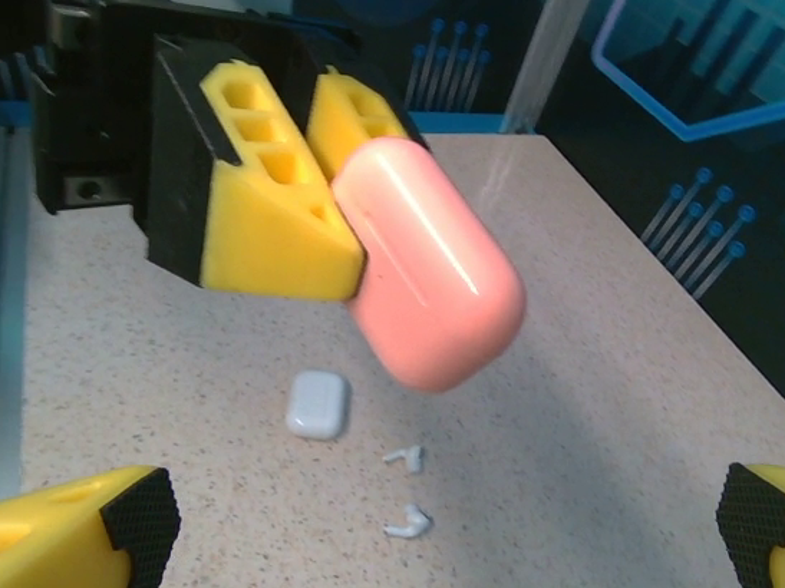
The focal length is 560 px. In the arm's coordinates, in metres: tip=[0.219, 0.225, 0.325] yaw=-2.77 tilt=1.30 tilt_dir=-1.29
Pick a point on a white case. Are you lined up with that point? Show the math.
White case: pixel (319, 405)
Spot straight below the gripper: below the image
Offset right in the image ≈ -0.016 m
Offset up in the image ≈ 0.215 m
Image right, in the arm's axes = (cos(yaw), sin(yaw)) = (cos(-2.77), sin(-2.77)) = (-0.932, -0.363)
Image up, in the arm's axes = (-sin(yaw), cos(yaw)) = (0.363, -0.932)
Move = offset right · image right + offset up · image up = -0.016 · (-0.932, -0.363) + 0.215 · (0.363, -0.932) = (0.093, -0.195) m
New position = tip + move = (0.219, 0.225) + (0.093, -0.195) = (0.312, 0.030) m
Length of the move = √(0.093² + (-0.195)²) = 0.216 m
Lined up (within 0.02 m)? 0.216 ≥ 0.02, so no
